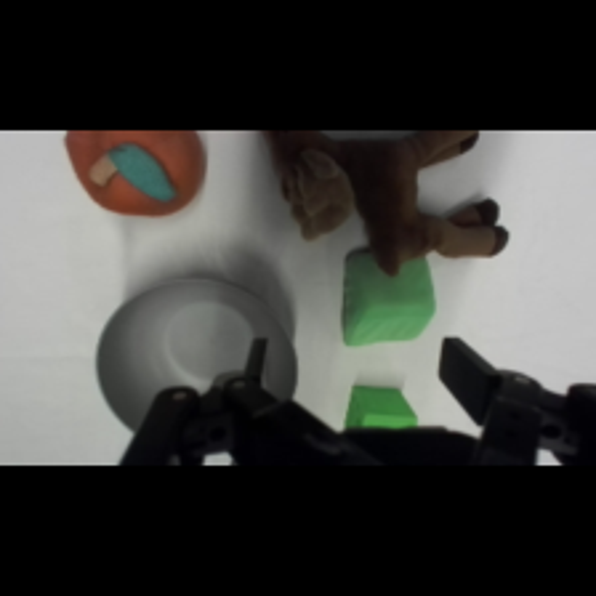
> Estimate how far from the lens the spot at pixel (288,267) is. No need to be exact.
0.32 m
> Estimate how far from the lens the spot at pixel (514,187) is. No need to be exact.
0.31 m
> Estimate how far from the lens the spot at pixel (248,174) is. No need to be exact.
0.29 m
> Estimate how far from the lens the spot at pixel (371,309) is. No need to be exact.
0.29 m
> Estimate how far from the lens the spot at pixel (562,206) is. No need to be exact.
0.32 m
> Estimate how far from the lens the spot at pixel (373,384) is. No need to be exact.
0.37 m
